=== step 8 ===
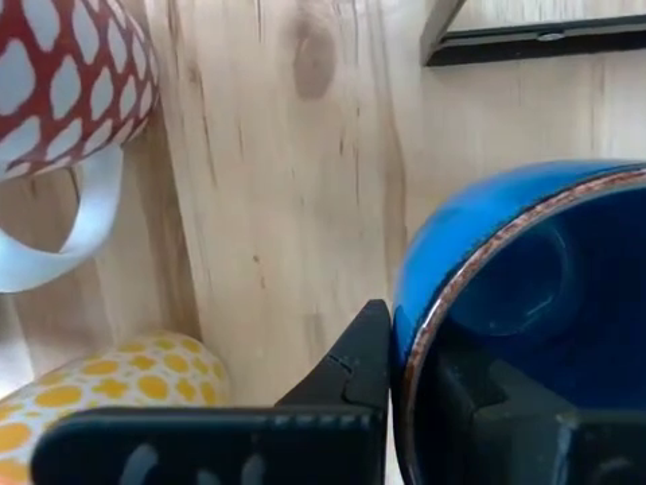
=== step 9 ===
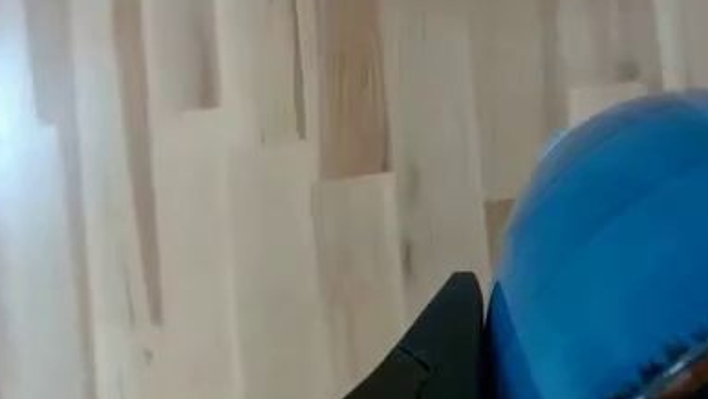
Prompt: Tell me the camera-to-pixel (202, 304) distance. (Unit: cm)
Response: Pixel (202, 304) sits 33.0 centimeters from the camera.

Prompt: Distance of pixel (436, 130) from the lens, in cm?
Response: In camera coordinates, pixel (436, 130) has a depth of 28.9 centimeters.

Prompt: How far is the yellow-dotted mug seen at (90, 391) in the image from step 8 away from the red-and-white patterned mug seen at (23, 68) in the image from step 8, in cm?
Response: In the real scene, the yellow-dotted mug seen at (90, 391) in the image from step 8 and the red-and-white patterned mug seen at (23, 68) in the image from step 8 are separated by 9.4 centimeters, point to point.

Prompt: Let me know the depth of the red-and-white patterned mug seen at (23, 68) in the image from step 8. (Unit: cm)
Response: The distance between the lens and the red-and-white patterned mug seen at (23, 68) in the image from step 8 is 10.9 centimeters.

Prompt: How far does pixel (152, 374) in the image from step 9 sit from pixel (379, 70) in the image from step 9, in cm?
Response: Straight-line distance, pixel (379, 70) in the image from step 9 to pixel (152, 374) in the image from step 9: 20.3 centimeters.

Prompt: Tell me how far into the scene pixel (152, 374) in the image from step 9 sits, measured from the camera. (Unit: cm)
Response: Pixel (152, 374) in the image from step 9 lies at roughly 33.8 centimeters from the camera.

